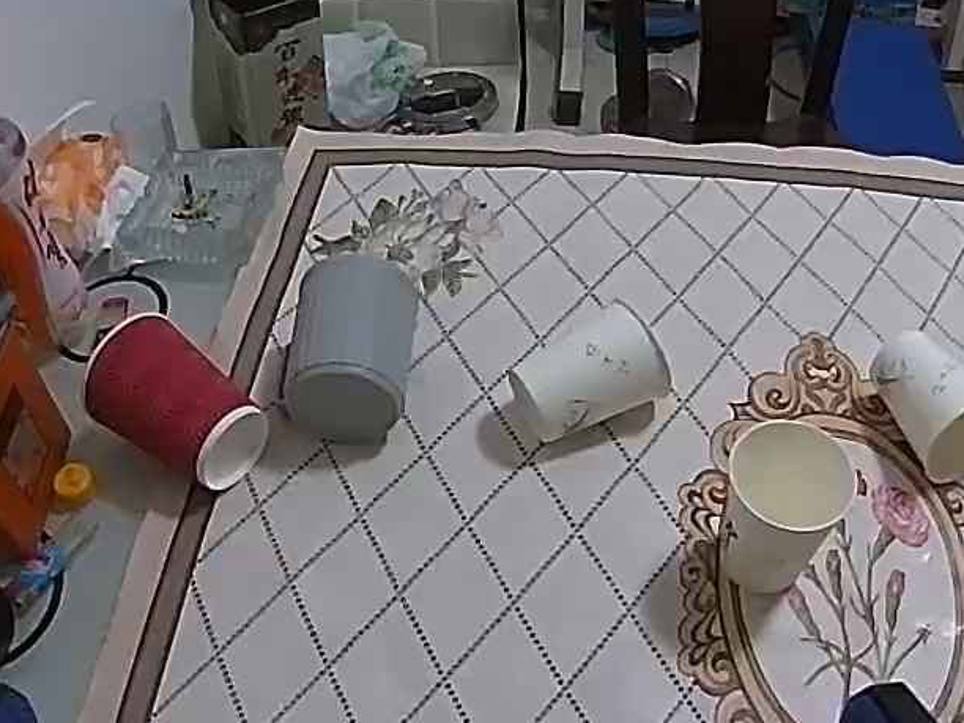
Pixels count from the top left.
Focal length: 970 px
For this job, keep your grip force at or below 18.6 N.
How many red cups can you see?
There is one red cup.
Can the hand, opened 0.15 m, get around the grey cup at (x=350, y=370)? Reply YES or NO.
YES
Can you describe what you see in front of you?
Several paper cups, most of them lying on their sides, are spread over a table with a diamond-patterned, floral tablecloth, with assorted household items around it.
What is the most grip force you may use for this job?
18.6 N
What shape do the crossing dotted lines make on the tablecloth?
Diamonds
